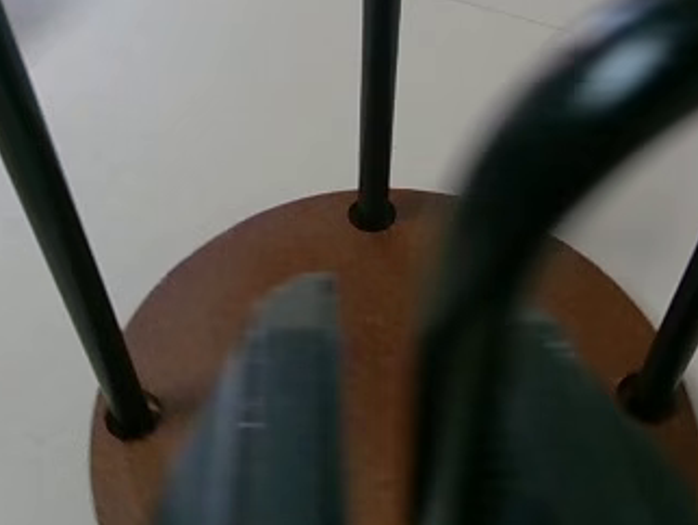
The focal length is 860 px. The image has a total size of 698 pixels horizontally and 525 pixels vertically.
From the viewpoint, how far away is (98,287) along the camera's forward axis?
11.1 centimetres

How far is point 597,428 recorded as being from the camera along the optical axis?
0.245 ft

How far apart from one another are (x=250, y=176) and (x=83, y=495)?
0.09 metres

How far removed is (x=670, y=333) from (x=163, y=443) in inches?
3.11

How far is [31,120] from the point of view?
0.272 ft

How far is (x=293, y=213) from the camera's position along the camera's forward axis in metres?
0.17

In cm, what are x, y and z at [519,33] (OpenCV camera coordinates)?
(4.9, -6.6, 24.4)

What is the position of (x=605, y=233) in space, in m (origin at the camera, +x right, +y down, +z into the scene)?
(0.059, -0.007, 0.201)

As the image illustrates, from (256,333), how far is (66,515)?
3.85 inches

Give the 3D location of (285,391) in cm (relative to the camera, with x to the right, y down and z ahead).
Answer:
(-0.5, 1.1, 7.3)

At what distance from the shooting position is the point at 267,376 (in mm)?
75

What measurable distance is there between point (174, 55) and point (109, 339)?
0.14 m

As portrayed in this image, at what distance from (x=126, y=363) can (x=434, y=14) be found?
0.16 m

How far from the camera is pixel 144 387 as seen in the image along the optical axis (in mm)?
145

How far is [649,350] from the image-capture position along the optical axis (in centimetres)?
15.0

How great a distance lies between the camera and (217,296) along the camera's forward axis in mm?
157

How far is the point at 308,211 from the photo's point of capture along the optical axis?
16.8 cm

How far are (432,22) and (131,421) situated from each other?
6.20 inches
